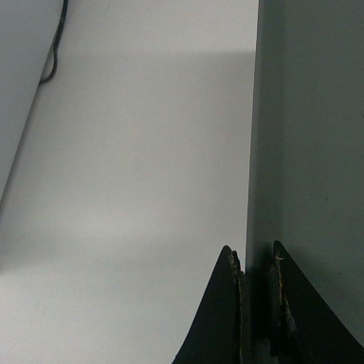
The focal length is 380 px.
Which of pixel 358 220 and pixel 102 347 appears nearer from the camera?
pixel 358 220

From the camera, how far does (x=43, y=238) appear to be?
271 millimetres

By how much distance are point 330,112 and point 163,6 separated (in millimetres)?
290

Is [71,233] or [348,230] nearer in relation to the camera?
[348,230]

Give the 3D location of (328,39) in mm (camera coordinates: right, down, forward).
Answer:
(53, -52, 133)

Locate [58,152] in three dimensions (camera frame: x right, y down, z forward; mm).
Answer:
(-95, -24, 304)

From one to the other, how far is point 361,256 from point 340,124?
43mm

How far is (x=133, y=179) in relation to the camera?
0.28 meters

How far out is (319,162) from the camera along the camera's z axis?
0.12m

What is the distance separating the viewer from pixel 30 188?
293 millimetres

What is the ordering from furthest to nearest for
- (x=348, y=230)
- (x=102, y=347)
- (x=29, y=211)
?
(x=29, y=211) → (x=102, y=347) → (x=348, y=230)

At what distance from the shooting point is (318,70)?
0.13m

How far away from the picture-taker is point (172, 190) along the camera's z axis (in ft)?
0.89

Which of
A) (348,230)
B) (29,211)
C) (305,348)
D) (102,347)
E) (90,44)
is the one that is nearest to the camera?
(305,348)

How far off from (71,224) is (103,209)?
0.95 inches

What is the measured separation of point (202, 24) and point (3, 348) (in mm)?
294

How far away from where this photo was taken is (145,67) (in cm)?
33.2

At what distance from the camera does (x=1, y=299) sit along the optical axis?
255mm

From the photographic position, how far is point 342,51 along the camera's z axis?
0.13 meters

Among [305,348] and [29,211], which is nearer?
[305,348]

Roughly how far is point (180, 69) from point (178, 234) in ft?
0.48

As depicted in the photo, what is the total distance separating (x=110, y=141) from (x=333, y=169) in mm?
213

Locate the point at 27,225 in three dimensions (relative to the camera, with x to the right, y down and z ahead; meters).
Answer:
(-0.108, 0.030, 0.278)
